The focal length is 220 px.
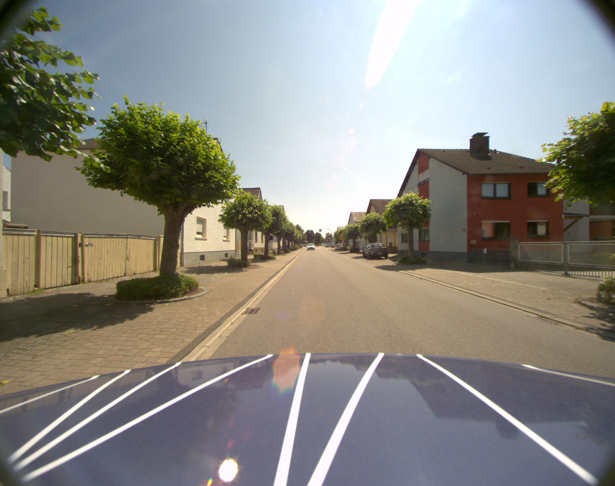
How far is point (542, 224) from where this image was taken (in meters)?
15.3

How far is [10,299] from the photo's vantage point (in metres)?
5.44

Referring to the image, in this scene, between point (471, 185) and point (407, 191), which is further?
point (407, 191)

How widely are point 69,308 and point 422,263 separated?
16.9 meters

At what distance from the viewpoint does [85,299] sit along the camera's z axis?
5.92 m

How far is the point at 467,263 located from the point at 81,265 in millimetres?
19955

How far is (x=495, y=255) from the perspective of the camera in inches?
580

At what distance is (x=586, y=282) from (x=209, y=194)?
1364cm

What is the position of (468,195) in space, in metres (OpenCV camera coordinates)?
(10.92, -3.38, 14.71)

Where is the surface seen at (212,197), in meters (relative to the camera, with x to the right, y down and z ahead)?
(-2.64, -1.32, 5.94)

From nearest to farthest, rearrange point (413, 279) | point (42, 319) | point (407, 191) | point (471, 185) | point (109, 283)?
point (42, 319), point (109, 283), point (413, 279), point (471, 185), point (407, 191)

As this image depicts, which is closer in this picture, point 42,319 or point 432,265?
point 42,319

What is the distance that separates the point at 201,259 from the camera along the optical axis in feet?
49.3

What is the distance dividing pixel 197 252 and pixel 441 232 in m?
18.6

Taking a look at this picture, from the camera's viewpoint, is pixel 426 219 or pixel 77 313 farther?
pixel 426 219

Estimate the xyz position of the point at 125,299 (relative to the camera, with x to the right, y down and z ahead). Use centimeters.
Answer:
(-448, 132, 529)

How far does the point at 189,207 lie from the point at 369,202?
35.1 metres

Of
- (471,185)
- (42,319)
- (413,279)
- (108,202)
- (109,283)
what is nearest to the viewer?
(42,319)

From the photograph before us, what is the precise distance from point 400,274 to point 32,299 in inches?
531

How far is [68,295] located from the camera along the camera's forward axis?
6243mm

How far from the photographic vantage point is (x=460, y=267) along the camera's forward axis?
528 inches

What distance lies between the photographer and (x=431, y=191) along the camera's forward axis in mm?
19085

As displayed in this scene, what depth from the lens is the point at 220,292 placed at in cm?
739
